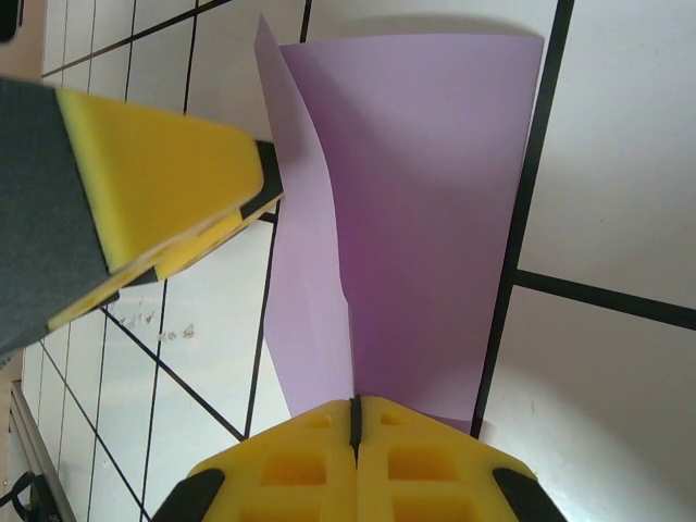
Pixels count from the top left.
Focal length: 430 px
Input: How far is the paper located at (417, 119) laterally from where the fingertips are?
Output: Right 18 mm
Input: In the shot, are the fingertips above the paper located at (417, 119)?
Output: No
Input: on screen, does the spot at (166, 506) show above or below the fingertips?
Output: Below
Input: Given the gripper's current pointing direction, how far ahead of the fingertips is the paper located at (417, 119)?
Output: 66 mm
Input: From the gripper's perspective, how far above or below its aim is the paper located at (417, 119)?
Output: Up 54 mm
